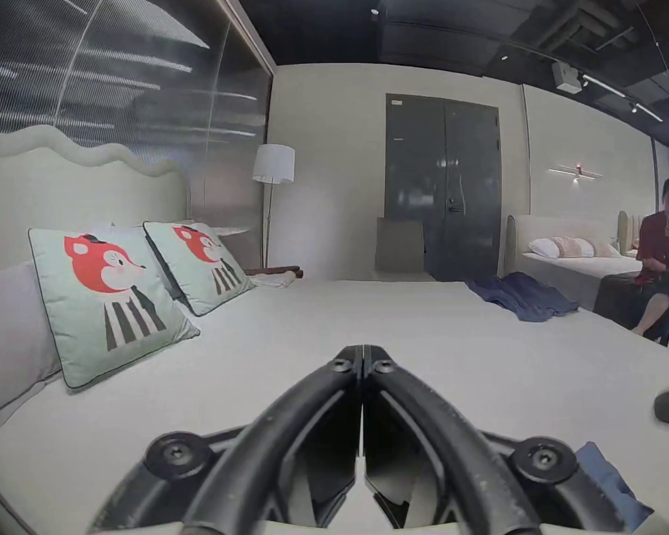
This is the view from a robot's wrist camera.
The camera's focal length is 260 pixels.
**Question:** Would the spot at pixel (x=190, y=118) be farther from the viewpoint than the spot at pixel (x=547, y=110)? (Y/N)
**Answer:** N.

**Question:** Would the spot at pixel (x=495, y=33) be farther from the viewpoint than the spot at pixel (x=317, y=63)? (Y/N)
**Answer:** N.

**Question:** Would the spot at pixel (x=400, y=21) be farther from the viewpoint than the spot at pixel (x=370, y=94)? (Y/N)
**Answer:** N.

**Question:** Looking at this photo, what's the depth of the spot at pixel (x=243, y=150)? A rough figure will do. Reply in plain English.
**Answer:** Estimated at 227 cm.

